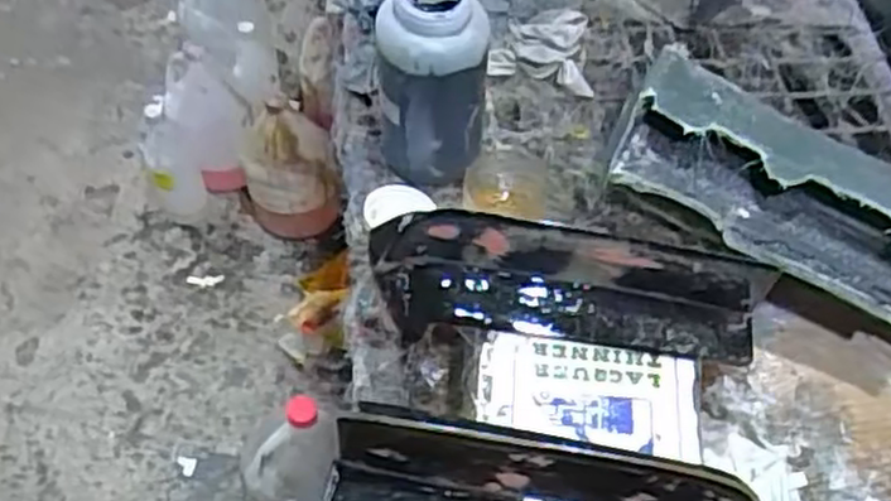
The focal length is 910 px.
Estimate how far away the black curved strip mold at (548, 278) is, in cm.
62.2
